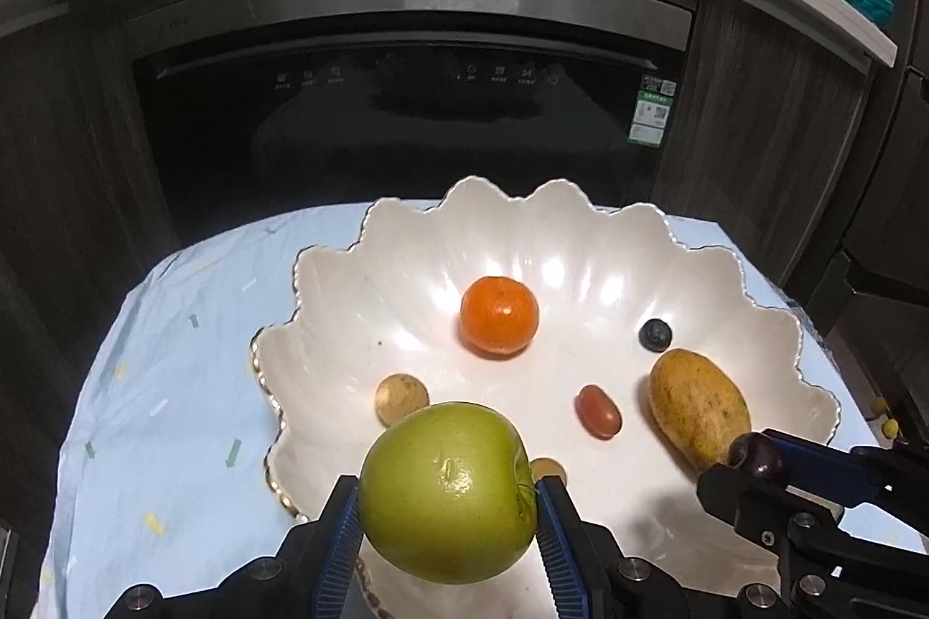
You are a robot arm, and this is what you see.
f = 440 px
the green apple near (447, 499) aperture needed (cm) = 4.1
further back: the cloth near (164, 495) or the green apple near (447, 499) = cloth
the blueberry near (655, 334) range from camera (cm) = 25.5
